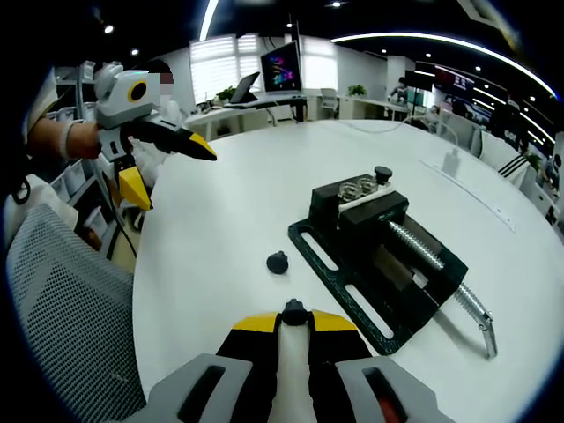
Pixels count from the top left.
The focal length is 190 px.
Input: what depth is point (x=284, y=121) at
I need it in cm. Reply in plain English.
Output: Along the camera's viewing axis, point (x=284, y=121) is 360.5 cm out.
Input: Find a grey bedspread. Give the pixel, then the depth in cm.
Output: I don't see the grey bedspread anywhere in the frame.
